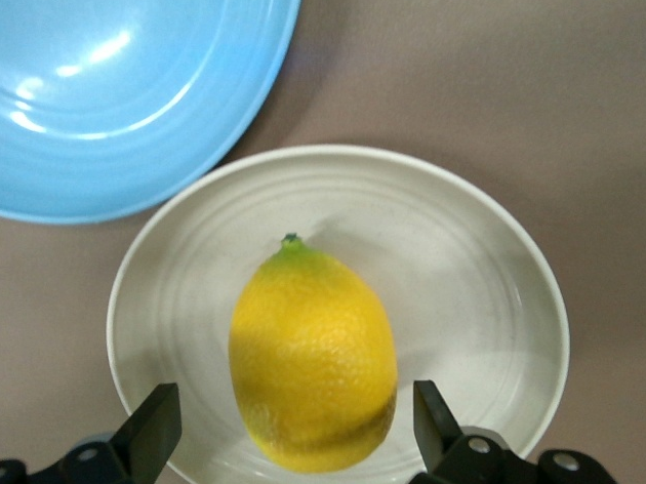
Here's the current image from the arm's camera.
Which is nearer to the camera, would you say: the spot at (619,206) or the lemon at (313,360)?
lemon at (313,360)
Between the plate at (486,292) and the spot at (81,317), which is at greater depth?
spot at (81,317)
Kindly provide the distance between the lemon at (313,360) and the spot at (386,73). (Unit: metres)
0.111
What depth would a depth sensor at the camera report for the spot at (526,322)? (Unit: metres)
0.166
